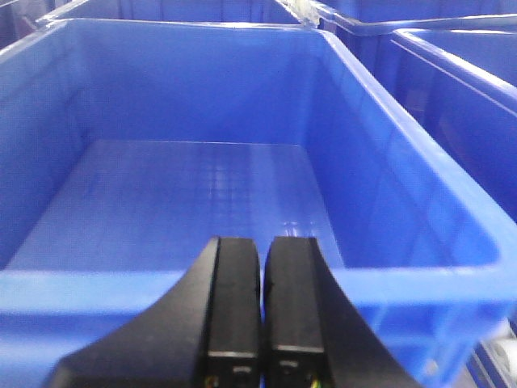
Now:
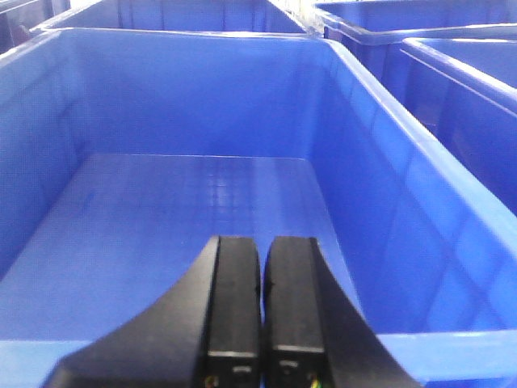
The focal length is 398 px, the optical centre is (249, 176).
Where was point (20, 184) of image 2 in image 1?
[30, 167]
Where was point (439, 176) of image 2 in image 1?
[414, 152]
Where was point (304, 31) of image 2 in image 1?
[299, 22]
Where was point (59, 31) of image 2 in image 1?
[65, 21]
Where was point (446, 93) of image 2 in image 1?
[432, 81]
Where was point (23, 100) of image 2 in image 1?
[32, 87]
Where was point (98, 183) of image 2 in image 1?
[102, 168]
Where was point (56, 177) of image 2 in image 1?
[63, 161]
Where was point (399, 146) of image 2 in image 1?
[382, 127]
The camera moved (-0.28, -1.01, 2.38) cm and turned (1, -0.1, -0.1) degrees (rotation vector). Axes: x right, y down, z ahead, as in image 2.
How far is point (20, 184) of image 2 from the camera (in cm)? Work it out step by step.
Same point in image 1: (30, 167)
Lens distortion: small
With the camera's turn undone = (30, 167) rotated by (-1, 0.1, 0.1) degrees = (31, 174)
Parallax in x = 31 - 20 = 11 px
Pixels from centre = 31 - 249 = -218 px
Depth = (focal length * move right - pixels from centre * move ahead) / parallax = (398 * (-0.28) - (-218) * 2.38) / 11 = (-111.44 - (-518.84)) / 11 = 407.4 / 11 = 37.0 cm
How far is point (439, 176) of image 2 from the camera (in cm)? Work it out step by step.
Same point in image 1: (414, 152)
Lens distortion: small
With the camera's turn undone = (414, 152) rotated by (-1, 0.1, 0.1) degrees = (415, 159)
Parallax in x = 415 - 439 = -24 px
Pixels from centre = 415 - 249 = 166 px
Depth = (focal length * move right - pixels from centre * move ahead) / parallax = (398 * (-0.28) - 166 * 2.38) / (-24) = (-111.44 - 395.08) / (-24) = -506.52 / (-24) = 21.1 cm
